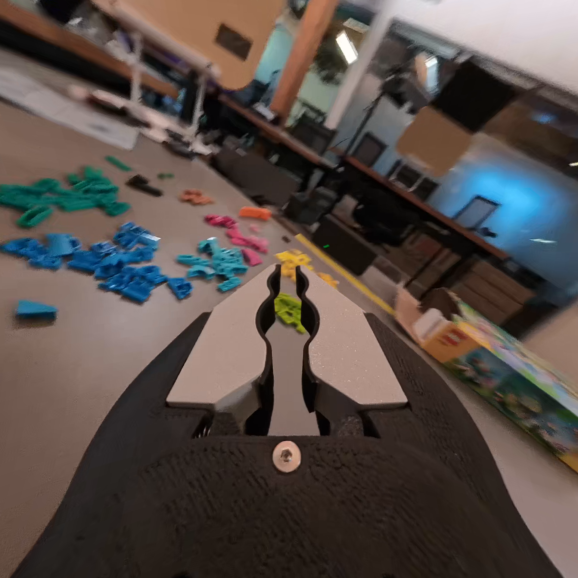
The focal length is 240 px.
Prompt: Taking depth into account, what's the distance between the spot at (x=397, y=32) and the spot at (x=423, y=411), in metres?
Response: 4.654 metres.

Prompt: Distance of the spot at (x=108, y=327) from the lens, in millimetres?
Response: 160 millimetres.

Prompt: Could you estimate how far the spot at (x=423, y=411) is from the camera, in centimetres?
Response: 6.2 centimetres.

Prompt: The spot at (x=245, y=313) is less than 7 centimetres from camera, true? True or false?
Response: False.

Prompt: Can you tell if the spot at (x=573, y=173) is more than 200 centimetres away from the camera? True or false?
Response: True.

